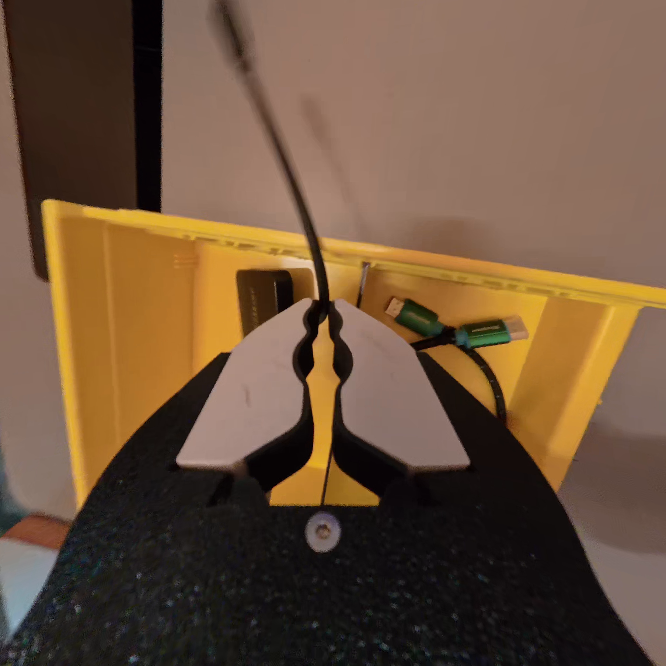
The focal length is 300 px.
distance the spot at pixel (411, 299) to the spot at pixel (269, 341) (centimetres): 14
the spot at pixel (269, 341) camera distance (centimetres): 10
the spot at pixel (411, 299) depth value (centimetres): 21
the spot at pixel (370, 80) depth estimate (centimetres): 19
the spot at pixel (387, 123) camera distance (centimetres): 19
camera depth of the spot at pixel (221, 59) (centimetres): 19
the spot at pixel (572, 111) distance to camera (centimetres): 18
